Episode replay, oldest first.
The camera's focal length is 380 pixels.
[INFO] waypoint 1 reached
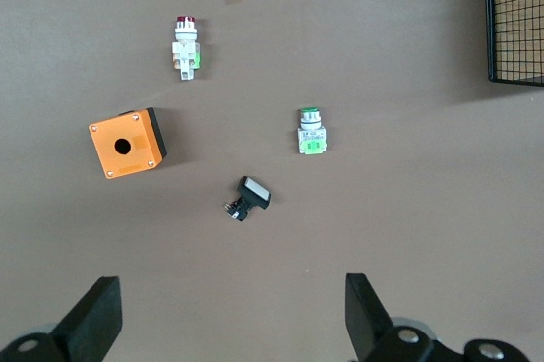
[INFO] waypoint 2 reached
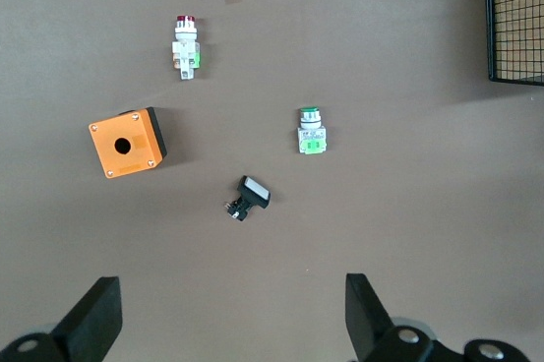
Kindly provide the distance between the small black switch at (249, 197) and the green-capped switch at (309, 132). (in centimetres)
12.6
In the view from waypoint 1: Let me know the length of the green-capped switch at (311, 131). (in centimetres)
6.5
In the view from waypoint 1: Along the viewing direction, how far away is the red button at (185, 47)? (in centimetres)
50.3
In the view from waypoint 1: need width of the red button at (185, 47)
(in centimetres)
3.8
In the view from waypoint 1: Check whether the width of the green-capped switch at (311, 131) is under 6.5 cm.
yes
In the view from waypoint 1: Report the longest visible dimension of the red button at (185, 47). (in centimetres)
8.3
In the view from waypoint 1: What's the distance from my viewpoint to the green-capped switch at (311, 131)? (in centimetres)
53.4
